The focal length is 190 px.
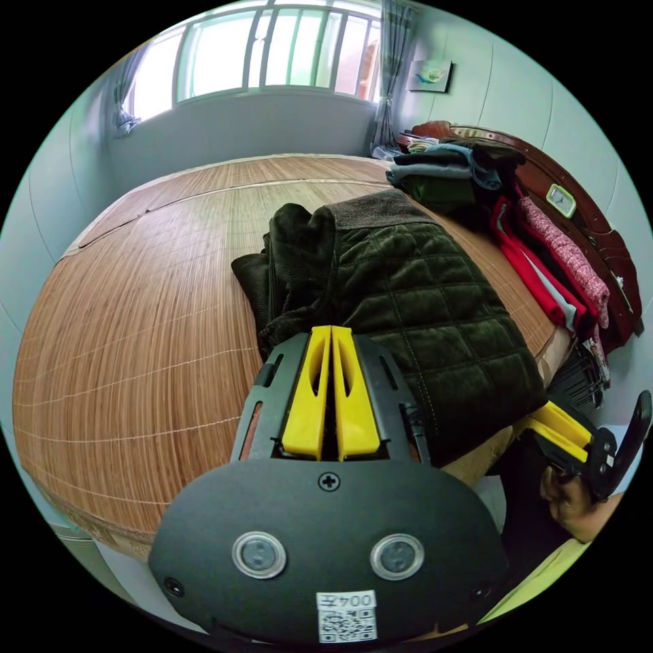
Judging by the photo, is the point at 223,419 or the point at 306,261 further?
the point at 306,261

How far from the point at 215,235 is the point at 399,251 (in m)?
0.473

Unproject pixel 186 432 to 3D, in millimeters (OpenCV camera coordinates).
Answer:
(-185, 129, 189)

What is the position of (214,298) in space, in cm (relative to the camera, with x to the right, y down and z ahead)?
(-20.9, -6.5, 31.4)

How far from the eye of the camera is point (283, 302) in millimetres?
251

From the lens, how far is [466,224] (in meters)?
0.798

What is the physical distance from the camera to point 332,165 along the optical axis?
43.89 inches

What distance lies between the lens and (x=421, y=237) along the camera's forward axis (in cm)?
31.2

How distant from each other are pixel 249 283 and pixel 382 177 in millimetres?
1382

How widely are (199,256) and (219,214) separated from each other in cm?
25.6

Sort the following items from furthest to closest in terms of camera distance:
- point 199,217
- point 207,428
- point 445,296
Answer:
point 199,217 > point 445,296 > point 207,428

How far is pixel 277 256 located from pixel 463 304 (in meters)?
0.291

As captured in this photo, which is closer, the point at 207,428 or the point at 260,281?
the point at 207,428

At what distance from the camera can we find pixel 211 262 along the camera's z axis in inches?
14.58

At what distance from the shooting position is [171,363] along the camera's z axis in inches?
9.33

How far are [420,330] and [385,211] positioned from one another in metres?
0.296

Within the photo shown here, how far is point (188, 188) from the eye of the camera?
0.722 m

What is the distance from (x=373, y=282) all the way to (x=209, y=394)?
11.13 inches

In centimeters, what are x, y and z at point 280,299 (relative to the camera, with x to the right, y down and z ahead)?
(-6.5, -4.6, 25.3)

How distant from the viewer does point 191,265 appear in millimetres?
361

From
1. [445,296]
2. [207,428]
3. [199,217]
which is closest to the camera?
[207,428]

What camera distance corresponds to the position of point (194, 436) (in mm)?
190
